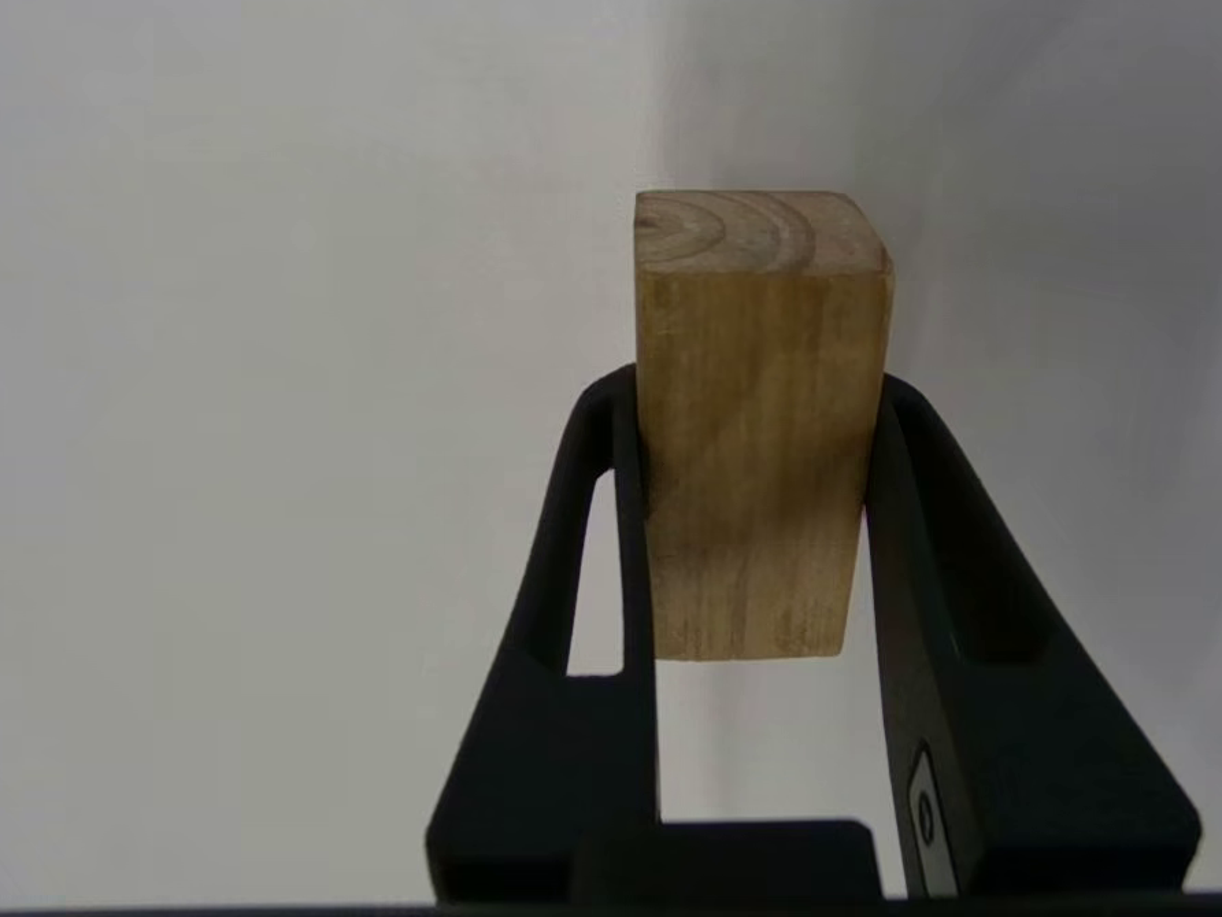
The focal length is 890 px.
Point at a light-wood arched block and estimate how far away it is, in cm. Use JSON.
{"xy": [756, 425], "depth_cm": 10.8}
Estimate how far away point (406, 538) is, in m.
0.20
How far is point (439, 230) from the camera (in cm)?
16.0
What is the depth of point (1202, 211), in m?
0.14
